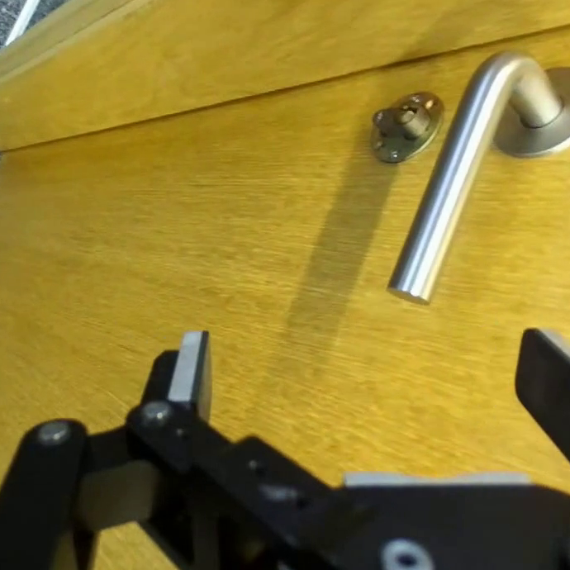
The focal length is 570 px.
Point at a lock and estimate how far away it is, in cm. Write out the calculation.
Pixel: (407, 123)
Edges: (371, 146), (443, 107)
Apparent size = √((443 - 371)² + (146 - 107)²) = 82 px
Actual size ≈ 4.8 cm
Depth = focal length × actual size / apparent size = 570 × 4.8 / 82 = 33.4 cm
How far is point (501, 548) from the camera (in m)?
0.075
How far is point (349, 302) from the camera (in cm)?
32.7
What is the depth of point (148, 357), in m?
0.453
